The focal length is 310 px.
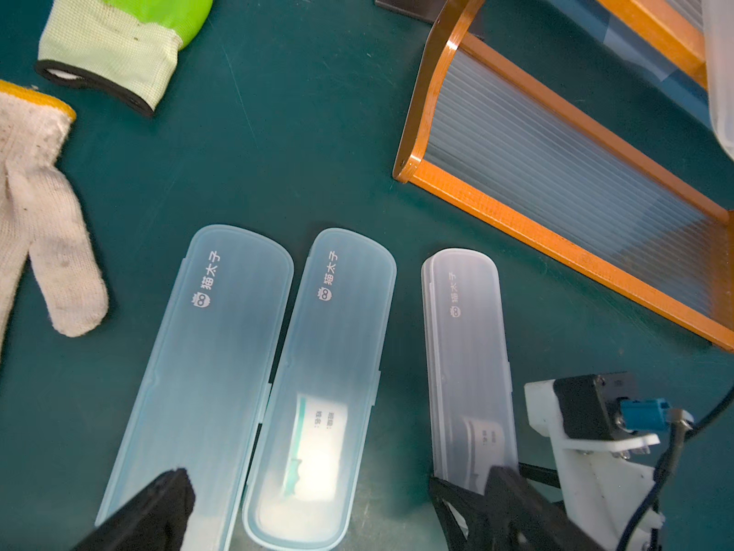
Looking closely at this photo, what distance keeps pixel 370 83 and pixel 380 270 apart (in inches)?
6.83

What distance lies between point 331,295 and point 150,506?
0.17 m

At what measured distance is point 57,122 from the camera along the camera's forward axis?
7.33 inches

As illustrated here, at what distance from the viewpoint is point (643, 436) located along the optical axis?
17.3 cm

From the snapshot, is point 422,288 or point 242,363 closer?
point 242,363

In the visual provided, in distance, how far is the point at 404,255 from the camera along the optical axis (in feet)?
0.90

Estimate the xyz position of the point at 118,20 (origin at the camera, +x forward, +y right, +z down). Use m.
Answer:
(0.213, -0.177, -0.170)

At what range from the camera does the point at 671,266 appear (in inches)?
15.66

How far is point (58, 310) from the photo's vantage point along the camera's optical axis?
17.1 centimetres

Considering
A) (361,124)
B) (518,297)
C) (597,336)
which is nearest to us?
(361,124)

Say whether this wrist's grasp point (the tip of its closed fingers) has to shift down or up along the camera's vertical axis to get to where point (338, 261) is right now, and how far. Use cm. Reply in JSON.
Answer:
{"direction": "up", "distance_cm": 6.4}

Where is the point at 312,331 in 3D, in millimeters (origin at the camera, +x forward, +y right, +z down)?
(217, -40, 38)

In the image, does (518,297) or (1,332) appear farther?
(518,297)

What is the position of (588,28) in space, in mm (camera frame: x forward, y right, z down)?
(458, 294, -308)

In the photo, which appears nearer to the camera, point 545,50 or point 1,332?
point 1,332

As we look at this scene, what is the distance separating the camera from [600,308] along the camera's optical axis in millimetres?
356

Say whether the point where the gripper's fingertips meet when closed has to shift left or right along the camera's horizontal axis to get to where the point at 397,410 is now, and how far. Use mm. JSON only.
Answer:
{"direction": "right", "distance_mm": 31}

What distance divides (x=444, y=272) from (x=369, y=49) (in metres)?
0.22

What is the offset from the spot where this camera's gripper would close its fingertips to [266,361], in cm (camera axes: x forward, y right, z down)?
(11.0, -6.0, 0.0)

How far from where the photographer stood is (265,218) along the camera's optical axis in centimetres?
23.6

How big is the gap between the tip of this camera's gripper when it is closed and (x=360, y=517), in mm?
166

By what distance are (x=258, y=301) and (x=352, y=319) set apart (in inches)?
2.72

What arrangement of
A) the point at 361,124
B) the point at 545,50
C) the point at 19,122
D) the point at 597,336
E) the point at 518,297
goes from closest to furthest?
1. the point at 19,122
2. the point at 361,124
3. the point at 518,297
4. the point at 597,336
5. the point at 545,50

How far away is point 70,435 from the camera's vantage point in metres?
0.16

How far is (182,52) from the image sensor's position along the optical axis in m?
0.24

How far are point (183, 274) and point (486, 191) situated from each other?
0.895 ft

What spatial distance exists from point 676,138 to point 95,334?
2.322 feet
